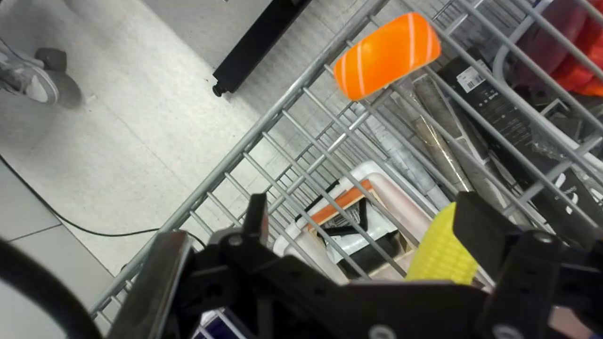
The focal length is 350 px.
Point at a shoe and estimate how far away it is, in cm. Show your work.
Location: (26, 80)
Edges: (17, 94), (35, 59)
Size in pixels = sqrt((35 - 17)**2 + (94 - 59)**2) = 39 px
True size ~ 10.6 cm
Depth = focal length * true size / size in pixels = 350 * 10.6 / 39 = 95.1 cm
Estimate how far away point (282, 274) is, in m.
0.09
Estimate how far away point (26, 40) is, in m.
1.03
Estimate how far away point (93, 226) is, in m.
1.07
